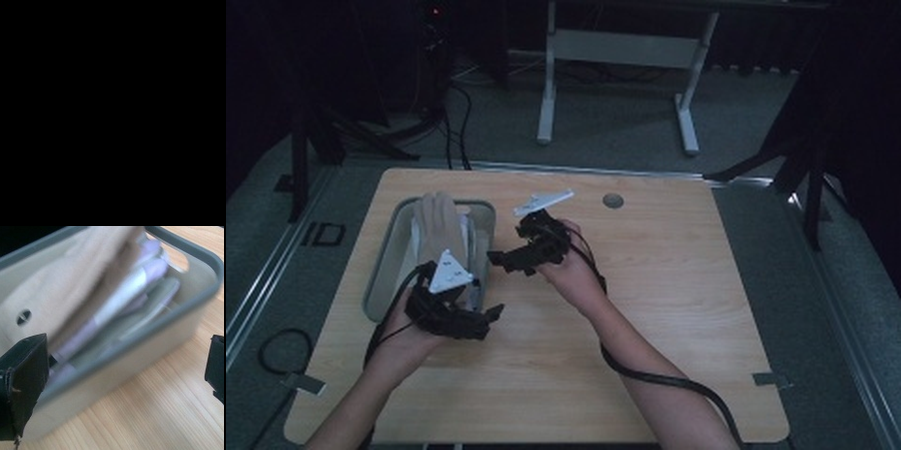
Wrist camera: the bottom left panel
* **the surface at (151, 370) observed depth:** 23.9 centimeters
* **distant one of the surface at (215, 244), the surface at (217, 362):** the surface at (215, 244)
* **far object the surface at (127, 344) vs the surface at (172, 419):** the surface at (172, 419)
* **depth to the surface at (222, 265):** 19.1 centimeters
